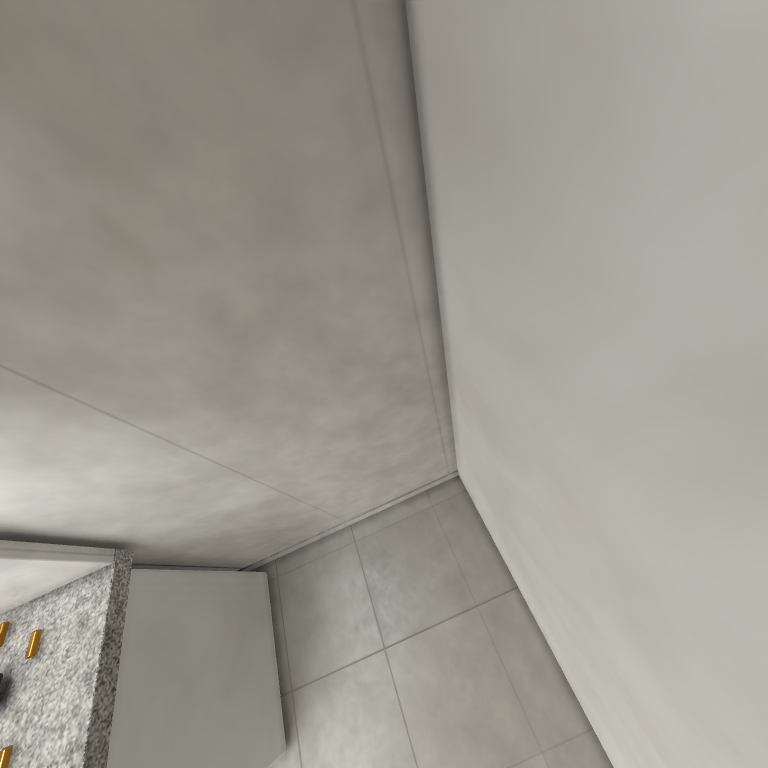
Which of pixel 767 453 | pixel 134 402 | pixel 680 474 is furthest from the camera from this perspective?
pixel 134 402

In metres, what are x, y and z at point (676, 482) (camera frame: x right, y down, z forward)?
(0.228, 0.077, 0.235)

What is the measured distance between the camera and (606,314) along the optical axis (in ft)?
0.753

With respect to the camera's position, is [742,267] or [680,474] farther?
[680,474]

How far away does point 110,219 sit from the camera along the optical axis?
34.4 centimetres

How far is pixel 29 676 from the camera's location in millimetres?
766

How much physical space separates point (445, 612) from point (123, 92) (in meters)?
1.758

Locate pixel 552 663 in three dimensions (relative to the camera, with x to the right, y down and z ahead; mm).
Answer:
(665, 1103, 1191)

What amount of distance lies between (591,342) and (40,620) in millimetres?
1445

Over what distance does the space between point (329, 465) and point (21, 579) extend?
0.807 m

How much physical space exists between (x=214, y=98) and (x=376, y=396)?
0.615 metres

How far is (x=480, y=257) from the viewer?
376 mm

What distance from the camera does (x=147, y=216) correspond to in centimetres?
35.4

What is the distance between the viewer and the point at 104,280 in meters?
0.387

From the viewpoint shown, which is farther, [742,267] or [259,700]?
[259,700]

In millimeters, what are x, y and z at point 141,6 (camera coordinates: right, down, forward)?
(-200, -312, 249)

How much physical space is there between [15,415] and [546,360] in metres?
0.792

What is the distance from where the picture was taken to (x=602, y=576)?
44.2 centimetres

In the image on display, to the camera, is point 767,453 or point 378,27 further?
point 378,27

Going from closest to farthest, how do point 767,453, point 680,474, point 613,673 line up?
point 767,453
point 680,474
point 613,673

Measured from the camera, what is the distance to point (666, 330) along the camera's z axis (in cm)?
19.0

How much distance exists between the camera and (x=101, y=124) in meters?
0.289

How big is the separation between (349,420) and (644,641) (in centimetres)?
67.6
